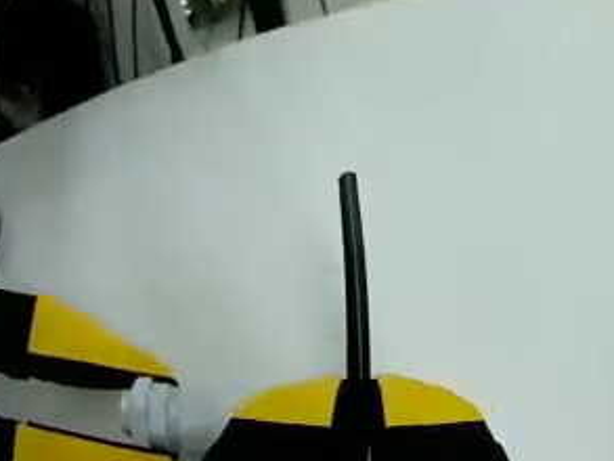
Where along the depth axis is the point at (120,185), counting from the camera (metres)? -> 0.224 m.
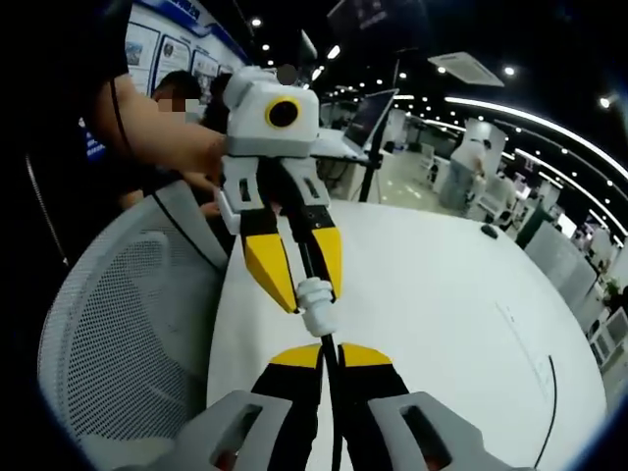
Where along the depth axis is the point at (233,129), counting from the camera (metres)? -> 0.136 m.
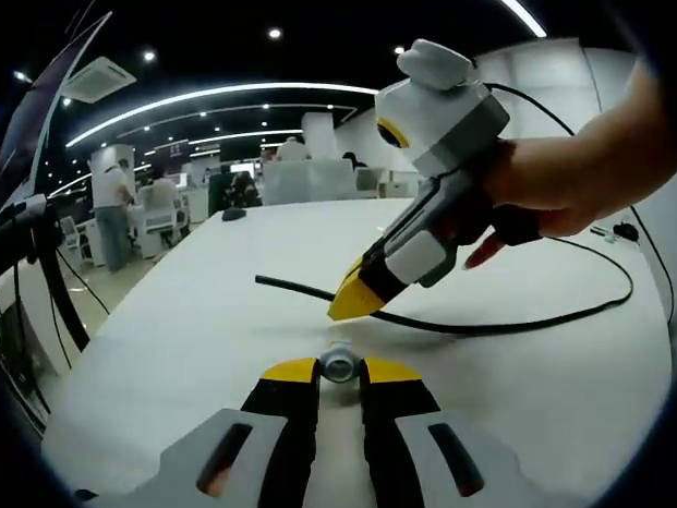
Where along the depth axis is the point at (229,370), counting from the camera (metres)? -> 0.136 m.
